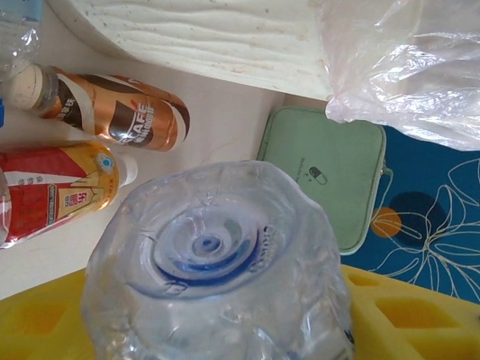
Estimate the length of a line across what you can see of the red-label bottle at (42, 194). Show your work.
True size ≈ 5.7 cm
Endpoints: (40, 145), (44, 231)
Size in pixels = √((44 - 40)² + (231 - 145)²) = 86 px
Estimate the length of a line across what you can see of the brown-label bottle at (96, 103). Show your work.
True size ≈ 4.6 cm
Endpoints: (88, 132), (105, 75)
Size in pixels = √((105 - 88)² + (132 - 75)²) = 59 px
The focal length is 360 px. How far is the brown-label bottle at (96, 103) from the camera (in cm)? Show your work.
Distance = focal length · true size / size in pixels = 360 · 4.6 / 59 = 28.1 cm
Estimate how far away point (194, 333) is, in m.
0.062
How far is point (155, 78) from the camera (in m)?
0.383
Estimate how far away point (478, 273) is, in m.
0.648
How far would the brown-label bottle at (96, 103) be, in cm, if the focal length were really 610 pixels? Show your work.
Distance = focal length · true size / size in pixels = 610 · 4.6 / 59 = 47.6 cm
